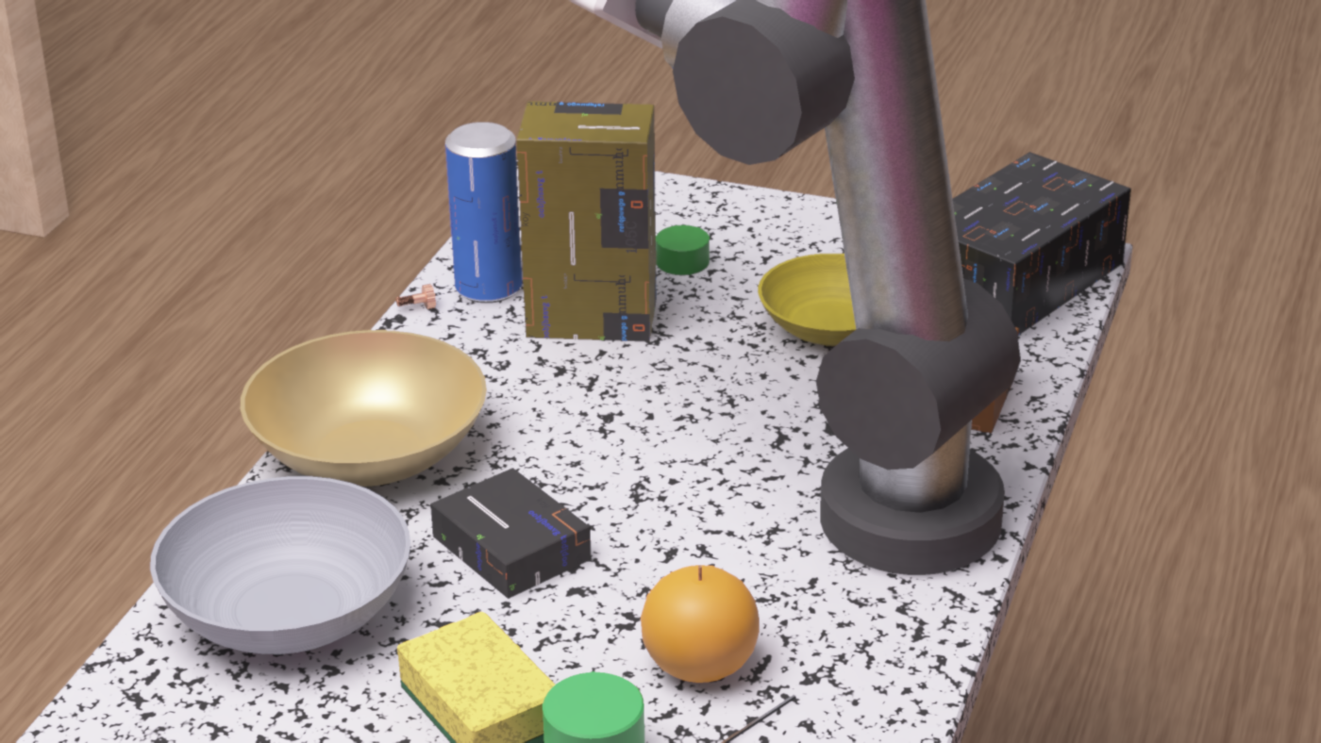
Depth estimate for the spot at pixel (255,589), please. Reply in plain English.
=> Looks like 5.1 feet.
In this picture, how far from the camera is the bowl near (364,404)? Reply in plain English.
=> The camera is 5.6 feet from the bowl near (364,404).
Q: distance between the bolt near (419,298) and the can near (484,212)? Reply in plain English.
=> About 0.3 feet apart.
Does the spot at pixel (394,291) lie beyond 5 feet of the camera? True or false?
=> true
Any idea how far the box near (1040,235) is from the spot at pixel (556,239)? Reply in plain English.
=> About 1.2 feet.
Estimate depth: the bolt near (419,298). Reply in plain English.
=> 6.0 feet from the camera.
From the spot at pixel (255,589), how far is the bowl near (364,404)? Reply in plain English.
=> Roughly 0.7 feet.
